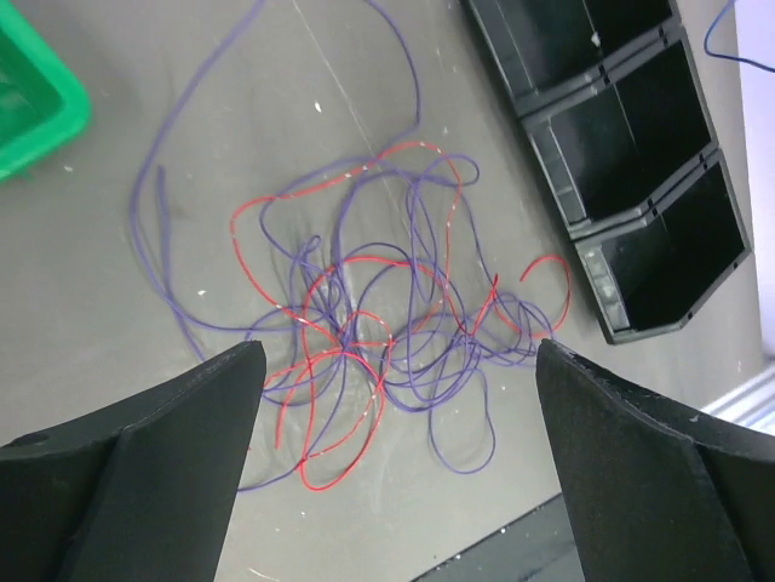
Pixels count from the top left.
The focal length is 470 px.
Depth-wise, along the approach, the black divided box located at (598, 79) lies in front of the fingers by 11 inches.
In the pointing direction, the distance still to close between the jaws and the green tray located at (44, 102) is 7 inches.
The black divided box is positioned to the gripper's right.
